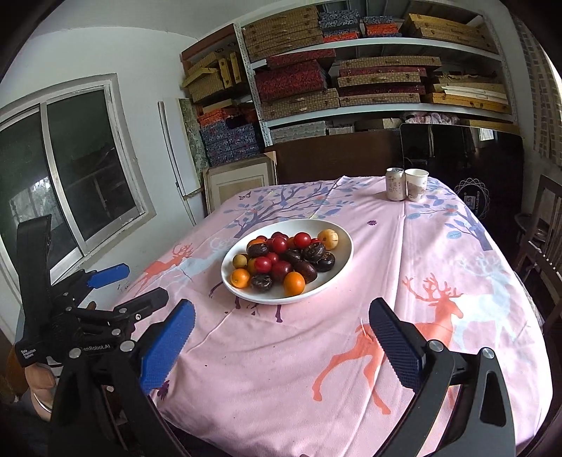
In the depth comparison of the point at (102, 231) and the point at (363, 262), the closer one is the point at (363, 262).
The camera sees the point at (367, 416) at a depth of 15.2 centimeters.
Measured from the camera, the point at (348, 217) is 55.3 centimeters away.
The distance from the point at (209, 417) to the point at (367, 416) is 17.5 centimeters.
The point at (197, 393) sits 20.7 centimeters from the camera.
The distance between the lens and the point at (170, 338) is 8.4 centimeters.
